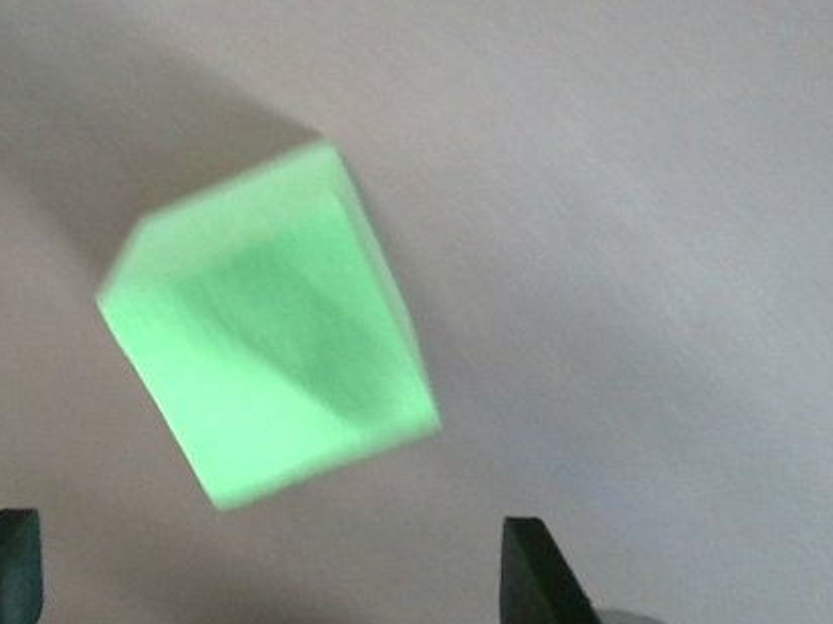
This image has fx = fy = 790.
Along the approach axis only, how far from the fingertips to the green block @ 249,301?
0.5 centimetres
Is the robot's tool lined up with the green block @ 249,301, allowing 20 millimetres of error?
no
